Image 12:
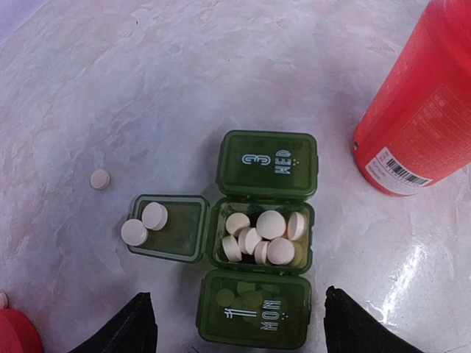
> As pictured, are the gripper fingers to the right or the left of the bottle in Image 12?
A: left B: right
A
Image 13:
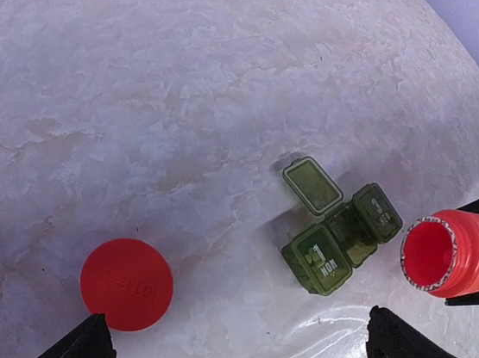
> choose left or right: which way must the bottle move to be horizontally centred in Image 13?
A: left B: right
A
